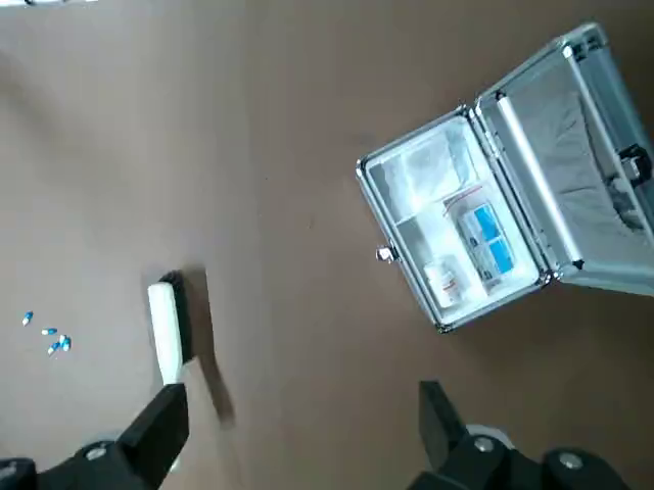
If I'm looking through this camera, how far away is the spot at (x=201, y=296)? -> 0.642 m
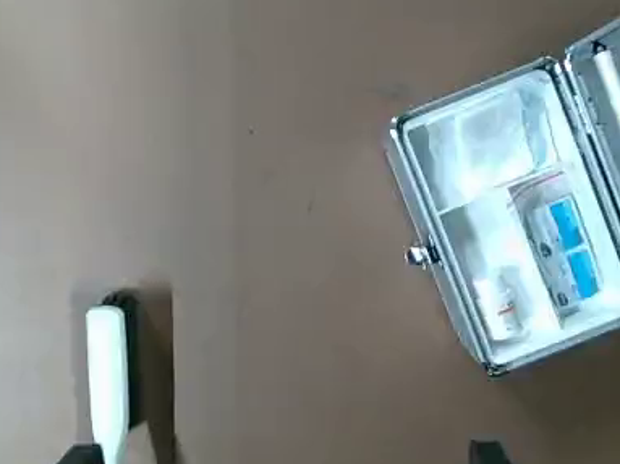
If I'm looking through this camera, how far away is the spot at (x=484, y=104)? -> 0.555 m
